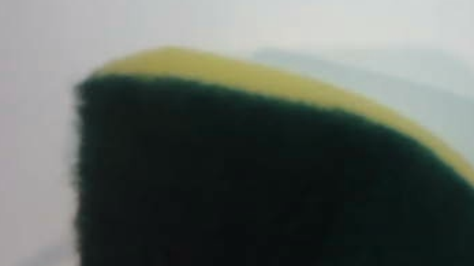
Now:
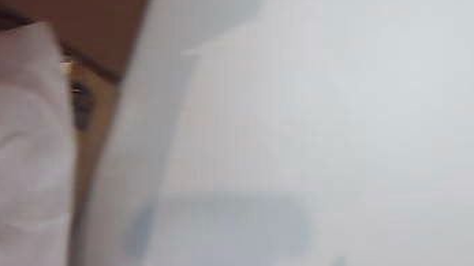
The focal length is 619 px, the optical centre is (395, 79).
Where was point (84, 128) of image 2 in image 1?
out of view
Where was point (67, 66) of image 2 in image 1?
out of view
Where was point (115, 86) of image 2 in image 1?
out of view
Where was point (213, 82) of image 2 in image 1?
out of view
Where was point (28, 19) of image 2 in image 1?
out of view
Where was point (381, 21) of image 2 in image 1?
out of view
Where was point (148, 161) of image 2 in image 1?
out of view
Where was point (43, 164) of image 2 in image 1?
out of view
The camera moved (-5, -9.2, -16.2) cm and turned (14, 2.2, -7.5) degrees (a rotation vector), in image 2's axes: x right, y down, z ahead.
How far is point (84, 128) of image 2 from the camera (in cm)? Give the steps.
In image 1: out of view, so can't triangulate
Estimated depth ~ 33.5 cm
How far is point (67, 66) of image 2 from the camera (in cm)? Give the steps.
In image 1: out of view, so can't triangulate
Estimated depth ~ 32.2 cm
